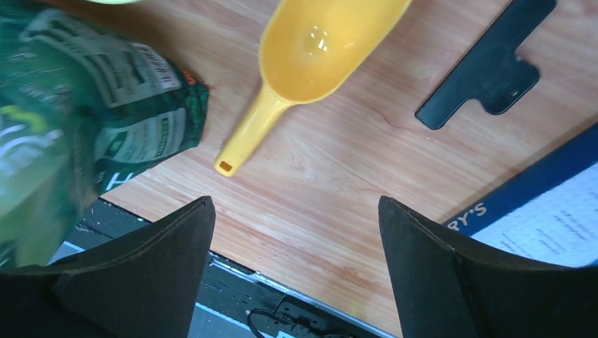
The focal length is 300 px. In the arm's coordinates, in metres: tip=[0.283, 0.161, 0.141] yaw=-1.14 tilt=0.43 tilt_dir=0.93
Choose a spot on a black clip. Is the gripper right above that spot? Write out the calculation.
Black clip: pixel (486, 71)
Going straight down, the gripper lands at: (321, 119)
Error right in the picture ≈ 0.110 m
Error up in the picture ≈ 0.046 m
Picture right, in the arm's axes = (cos(yaw), sin(yaw)) = (cos(-1.14), sin(-1.14)) = (0.418, -0.909)
Picture up, in the arm's axes = (-sin(yaw), cos(yaw)) = (0.909, 0.418)
Move = error right × picture right + error up × picture up = 0.110 × (0.418, -0.909) + 0.046 × (0.909, 0.418) = (0.088, -0.081) m
New position = tip + move = (0.283, 0.161) + (0.088, -0.081) = (0.371, 0.080) m
Length of the move = √(0.088² + (-0.081)²) = 0.120 m
Lined up (within 0.02 m)? 0.120 ≥ 0.02, so no
